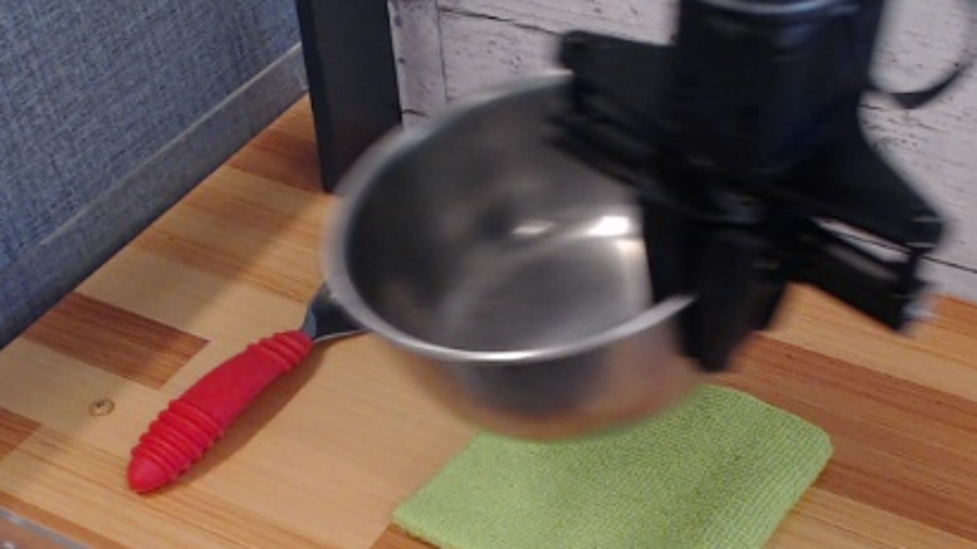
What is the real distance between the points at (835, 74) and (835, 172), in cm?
2.2
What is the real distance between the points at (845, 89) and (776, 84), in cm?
3.6
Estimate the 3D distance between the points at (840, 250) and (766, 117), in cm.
3.9
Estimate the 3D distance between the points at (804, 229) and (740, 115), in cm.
3.6
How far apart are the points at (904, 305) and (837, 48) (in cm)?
5.8
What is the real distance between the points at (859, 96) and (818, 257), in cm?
4.0
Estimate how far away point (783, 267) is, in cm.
33.4
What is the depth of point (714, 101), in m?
0.307
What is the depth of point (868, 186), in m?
0.312
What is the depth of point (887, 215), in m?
0.307
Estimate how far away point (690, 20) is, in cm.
29.7
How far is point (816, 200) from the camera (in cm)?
30.9
